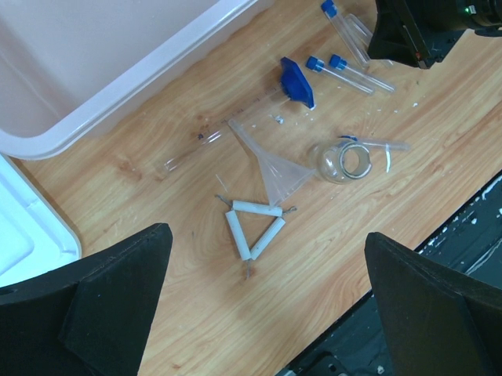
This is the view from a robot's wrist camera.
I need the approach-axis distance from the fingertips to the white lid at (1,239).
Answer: 90mm
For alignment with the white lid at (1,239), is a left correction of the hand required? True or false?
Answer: true
